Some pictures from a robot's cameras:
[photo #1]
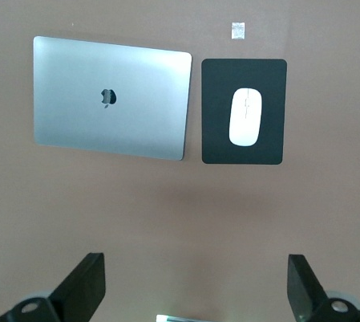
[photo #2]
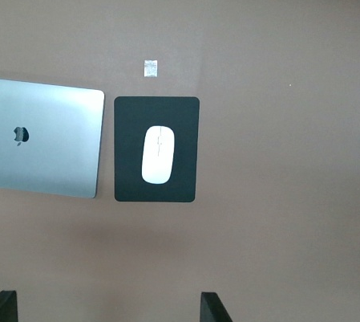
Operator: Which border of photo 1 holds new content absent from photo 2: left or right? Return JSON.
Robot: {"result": "left"}
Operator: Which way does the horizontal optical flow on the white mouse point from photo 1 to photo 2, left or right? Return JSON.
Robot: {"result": "left"}
